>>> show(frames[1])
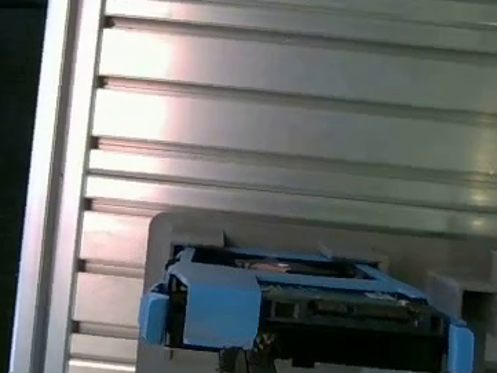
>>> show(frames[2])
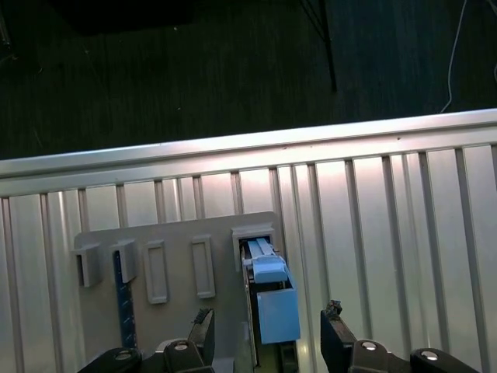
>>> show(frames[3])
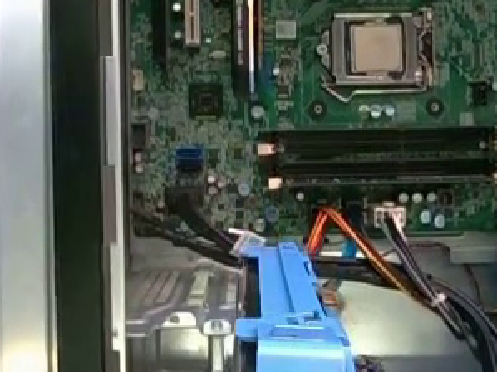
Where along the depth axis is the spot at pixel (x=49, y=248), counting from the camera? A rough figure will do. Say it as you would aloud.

Forty-four centimetres.

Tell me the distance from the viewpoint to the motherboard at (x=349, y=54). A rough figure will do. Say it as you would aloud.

Forty-one centimetres.

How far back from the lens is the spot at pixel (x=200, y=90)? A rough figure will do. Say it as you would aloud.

Forty-one centimetres.

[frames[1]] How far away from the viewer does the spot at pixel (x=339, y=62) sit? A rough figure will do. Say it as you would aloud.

Thirty-five centimetres.

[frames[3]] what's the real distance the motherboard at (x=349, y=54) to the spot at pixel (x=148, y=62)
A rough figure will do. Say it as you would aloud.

Thirteen centimetres.

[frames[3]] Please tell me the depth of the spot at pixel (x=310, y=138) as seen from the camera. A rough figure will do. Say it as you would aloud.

Forty-one centimetres.

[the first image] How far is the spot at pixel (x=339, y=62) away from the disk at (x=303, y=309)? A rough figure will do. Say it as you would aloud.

Twenty centimetres.

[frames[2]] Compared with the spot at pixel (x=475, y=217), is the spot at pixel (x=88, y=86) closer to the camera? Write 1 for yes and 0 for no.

0

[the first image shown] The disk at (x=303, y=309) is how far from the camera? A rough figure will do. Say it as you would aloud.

Twenty centimetres.

